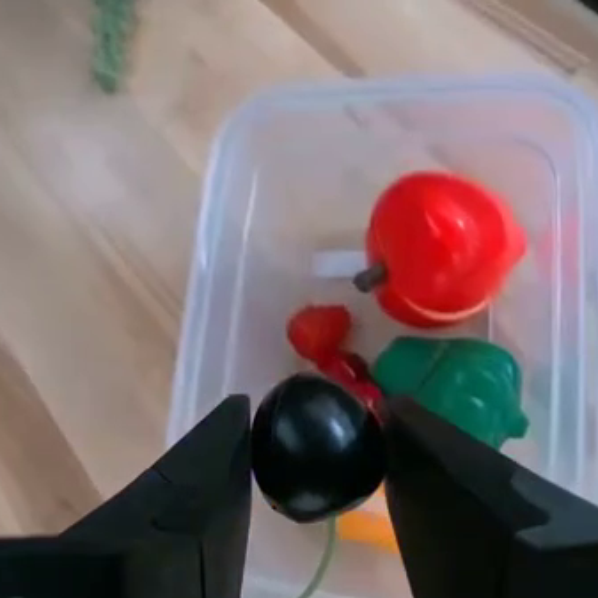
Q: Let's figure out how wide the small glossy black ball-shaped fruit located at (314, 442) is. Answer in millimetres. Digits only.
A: 23
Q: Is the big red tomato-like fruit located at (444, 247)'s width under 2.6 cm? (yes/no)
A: No
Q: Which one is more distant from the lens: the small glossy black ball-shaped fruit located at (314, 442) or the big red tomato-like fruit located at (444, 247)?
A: big red tomato-like fruit
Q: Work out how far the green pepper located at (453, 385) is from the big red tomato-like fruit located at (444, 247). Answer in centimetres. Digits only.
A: 4.8
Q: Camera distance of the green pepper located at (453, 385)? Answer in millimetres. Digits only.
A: 198
